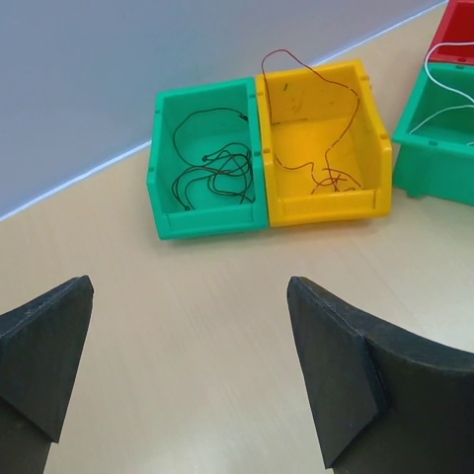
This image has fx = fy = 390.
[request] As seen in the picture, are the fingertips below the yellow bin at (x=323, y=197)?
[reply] Yes.
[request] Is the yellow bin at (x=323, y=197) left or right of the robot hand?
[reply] Right.
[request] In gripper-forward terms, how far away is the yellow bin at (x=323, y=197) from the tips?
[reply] About 19.3 centimeters.
